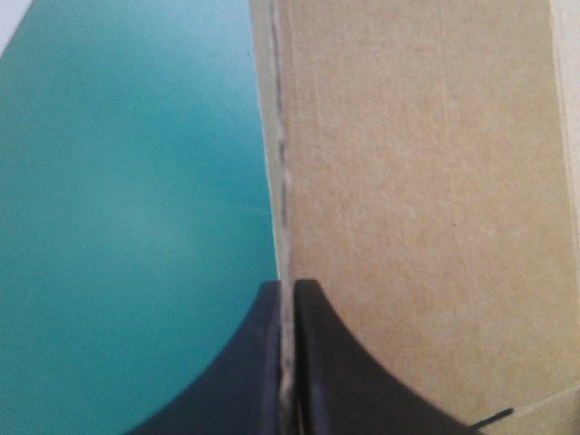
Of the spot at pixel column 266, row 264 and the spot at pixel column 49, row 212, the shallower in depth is the spot at pixel column 266, row 264.
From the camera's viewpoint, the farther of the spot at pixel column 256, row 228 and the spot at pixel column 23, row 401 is the spot at pixel column 23, row 401.
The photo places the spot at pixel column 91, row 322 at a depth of 353 mm.
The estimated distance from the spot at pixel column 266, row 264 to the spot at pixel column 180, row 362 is 100 mm.
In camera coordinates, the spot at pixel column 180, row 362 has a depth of 329 mm.
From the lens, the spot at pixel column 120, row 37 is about 343 mm away.
